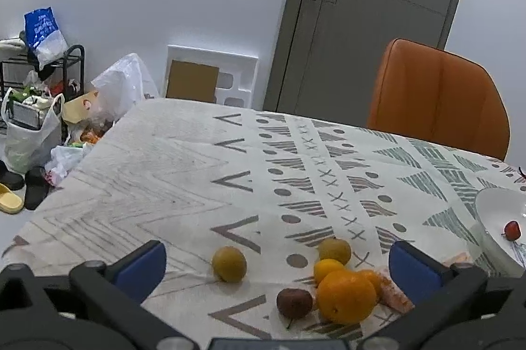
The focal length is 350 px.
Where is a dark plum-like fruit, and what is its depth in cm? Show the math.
Location: (295, 302)
Endpoints: (276, 304), (313, 304)
Span in the image = 313 - 276 = 37 px
True span ≈ 2.6 cm
Distance = focal length * true span / span in the image = 350 * 2.6 / 37 = 24.6 cm
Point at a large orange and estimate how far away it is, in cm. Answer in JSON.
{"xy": [347, 296], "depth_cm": 23.1}
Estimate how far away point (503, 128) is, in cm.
84.6
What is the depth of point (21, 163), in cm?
133.8
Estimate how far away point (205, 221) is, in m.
0.307
